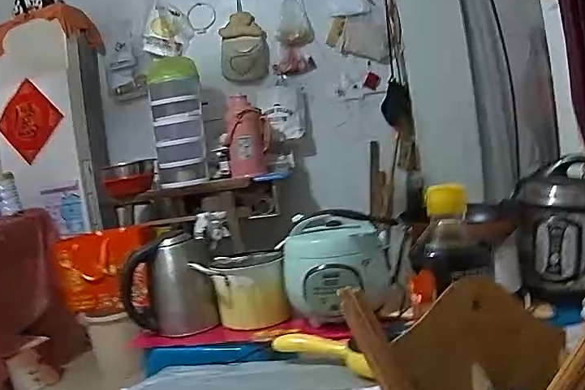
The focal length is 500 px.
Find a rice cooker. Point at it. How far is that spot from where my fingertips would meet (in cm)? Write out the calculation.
Where the fingertips would meet: pixel (289, 387), depth ≈ 13.1 cm
Rice cooker: pixel (329, 252), depth ≈ 95.6 cm
Ahead = object depth − fingertip depth = 95.6 − 13.1 = 82.5 cm
Right of the fingertips ≈ 7.7 cm
Down from the fingertips ≈ -4.5 cm
Straight-line distance = √(ahead² + right² + down²) = √(82.5² + 7.7² + (-4.5)²) = 83.0 cm
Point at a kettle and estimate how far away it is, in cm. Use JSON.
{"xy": [181, 296], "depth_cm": 105.7}
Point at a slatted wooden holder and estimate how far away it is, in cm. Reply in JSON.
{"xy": [479, 348], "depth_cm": 34.4}
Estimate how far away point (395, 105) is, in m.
2.30
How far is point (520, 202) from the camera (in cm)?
96.8
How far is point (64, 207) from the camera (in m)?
2.30
